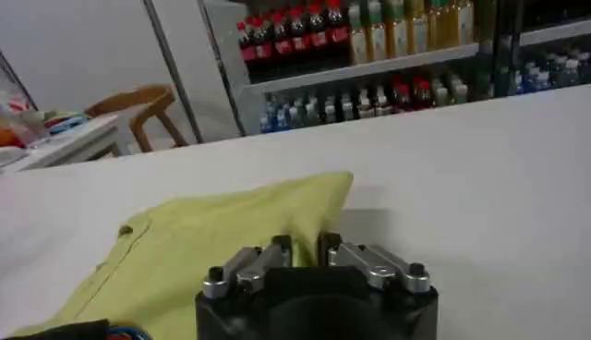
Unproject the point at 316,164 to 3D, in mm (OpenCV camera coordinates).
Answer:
(23, -15, 421)

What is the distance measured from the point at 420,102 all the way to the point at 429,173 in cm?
93.6

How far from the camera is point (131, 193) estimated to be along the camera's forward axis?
18.80 inches

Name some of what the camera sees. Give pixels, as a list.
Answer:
- green cloth (203, 248)

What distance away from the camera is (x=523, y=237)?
0.791 feet

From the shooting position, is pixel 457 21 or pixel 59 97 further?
pixel 59 97

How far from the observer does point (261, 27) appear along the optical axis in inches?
46.31

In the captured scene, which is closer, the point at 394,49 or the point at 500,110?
the point at 500,110

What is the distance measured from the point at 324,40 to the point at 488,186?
3.227ft

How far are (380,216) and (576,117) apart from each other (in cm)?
29.5

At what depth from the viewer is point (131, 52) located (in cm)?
189.9

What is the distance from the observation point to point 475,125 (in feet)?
1.364

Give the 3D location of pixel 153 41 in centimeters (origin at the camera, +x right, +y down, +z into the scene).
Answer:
(-87.8, -81.3, 183.1)

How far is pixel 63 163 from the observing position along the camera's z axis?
865mm

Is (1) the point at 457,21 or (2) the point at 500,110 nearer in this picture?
(2) the point at 500,110

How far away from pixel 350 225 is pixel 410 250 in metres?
0.063

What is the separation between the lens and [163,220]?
349mm

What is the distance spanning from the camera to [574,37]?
44.51 inches
